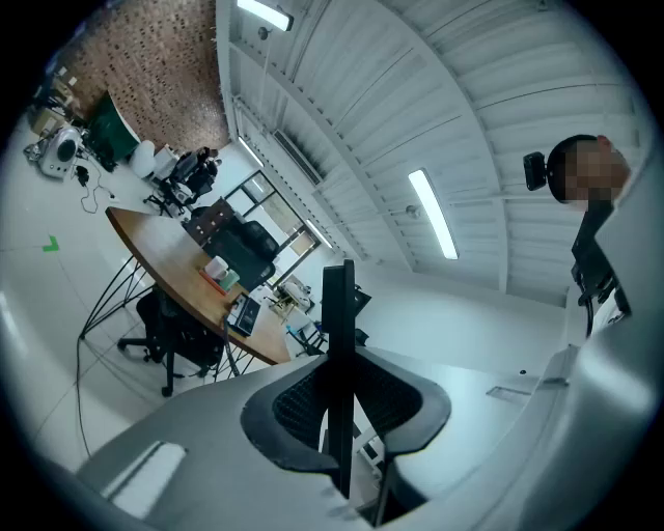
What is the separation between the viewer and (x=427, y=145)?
48.23 inches

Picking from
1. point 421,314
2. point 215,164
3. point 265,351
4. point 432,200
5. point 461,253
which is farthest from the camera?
point 215,164

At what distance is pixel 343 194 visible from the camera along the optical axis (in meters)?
2.96

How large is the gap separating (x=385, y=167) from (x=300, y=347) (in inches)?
131.88

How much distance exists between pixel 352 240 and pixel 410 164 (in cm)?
262.0

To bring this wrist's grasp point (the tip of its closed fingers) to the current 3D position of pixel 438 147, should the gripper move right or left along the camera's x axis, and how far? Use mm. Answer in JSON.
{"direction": "right", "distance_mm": 1017}

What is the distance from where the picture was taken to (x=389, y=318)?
8.066 ft

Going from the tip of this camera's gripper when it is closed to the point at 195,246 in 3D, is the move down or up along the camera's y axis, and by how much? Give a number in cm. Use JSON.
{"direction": "up", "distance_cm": 17.0}

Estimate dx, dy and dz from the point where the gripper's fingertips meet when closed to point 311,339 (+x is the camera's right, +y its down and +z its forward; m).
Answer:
(-0.471, 1.427, 2.825)

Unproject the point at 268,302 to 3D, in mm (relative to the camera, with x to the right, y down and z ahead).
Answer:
(-1627, 895, 3591)

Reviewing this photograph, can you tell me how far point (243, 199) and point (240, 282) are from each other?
14.564ft

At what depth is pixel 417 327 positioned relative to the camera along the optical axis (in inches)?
81.17

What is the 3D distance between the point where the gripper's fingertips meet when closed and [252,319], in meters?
0.62

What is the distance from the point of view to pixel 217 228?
5.920 ft

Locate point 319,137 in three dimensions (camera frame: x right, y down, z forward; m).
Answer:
(-0.264, -2.127, 2.153)

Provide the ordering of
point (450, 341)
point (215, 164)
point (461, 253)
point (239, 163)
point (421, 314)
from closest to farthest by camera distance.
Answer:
point (450, 341), point (461, 253), point (421, 314), point (215, 164), point (239, 163)

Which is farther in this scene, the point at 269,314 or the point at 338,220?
the point at 338,220

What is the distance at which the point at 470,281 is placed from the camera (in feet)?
6.46

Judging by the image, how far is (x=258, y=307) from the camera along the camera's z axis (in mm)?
669

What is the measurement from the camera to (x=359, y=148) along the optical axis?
1861 mm

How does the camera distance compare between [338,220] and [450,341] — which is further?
[338,220]

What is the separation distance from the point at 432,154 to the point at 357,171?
1.08 metres

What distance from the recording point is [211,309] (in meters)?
0.47

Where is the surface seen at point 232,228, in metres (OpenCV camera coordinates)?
(-0.691, -0.252, 0.936)

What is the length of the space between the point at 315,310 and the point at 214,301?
351.7 centimetres

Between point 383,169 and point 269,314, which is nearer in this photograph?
point 269,314

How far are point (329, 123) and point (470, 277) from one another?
10.233 feet
